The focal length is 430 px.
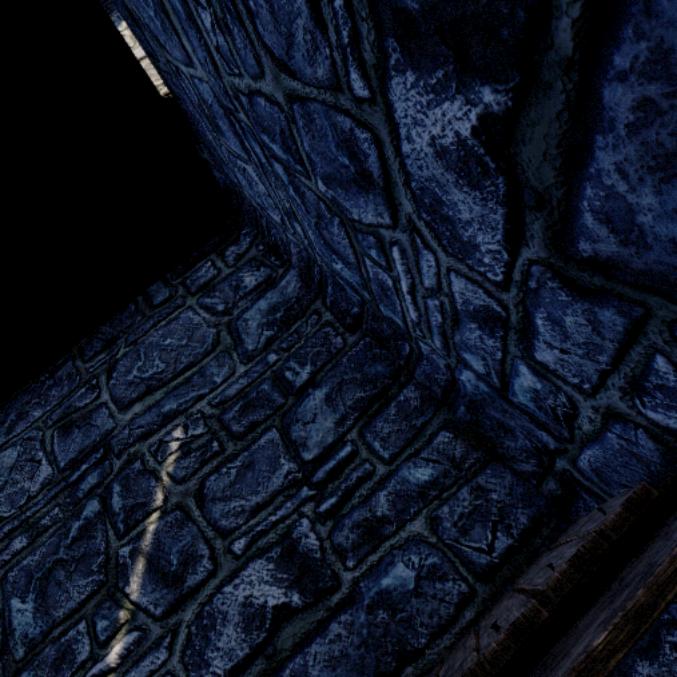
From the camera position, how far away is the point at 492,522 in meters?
3.12

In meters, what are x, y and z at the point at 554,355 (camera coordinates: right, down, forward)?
(0.88, 0.07, 1.74)

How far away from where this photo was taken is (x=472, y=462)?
10.8ft

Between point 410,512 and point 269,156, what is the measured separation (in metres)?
2.82

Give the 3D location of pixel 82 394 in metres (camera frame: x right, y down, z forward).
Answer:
(-2.83, 0.61, 4.77)

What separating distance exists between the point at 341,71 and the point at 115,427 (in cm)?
415

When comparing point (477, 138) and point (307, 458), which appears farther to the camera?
point (307, 458)

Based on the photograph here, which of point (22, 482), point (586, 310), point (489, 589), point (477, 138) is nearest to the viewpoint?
point (477, 138)

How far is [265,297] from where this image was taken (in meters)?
4.70

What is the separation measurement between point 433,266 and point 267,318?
2.77 metres

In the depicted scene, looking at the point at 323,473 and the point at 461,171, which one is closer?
the point at 461,171

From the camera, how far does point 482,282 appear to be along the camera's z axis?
179 centimetres

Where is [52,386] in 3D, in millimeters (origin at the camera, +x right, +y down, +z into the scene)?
(-3279, 544, 4946)

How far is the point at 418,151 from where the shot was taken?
149cm

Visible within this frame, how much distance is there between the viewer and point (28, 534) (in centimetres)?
412

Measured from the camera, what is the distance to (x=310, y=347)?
423 cm

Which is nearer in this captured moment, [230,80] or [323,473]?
[230,80]

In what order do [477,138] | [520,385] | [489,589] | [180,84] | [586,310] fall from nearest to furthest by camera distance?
[477,138] < [586,310] < [520,385] < [489,589] < [180,84]

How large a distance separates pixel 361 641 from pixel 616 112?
3355 millimetres

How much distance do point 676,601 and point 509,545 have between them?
92 cm

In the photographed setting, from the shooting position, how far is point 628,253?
42.4 inches

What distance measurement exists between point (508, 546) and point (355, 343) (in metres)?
2.01

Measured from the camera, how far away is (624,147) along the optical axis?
89 cm
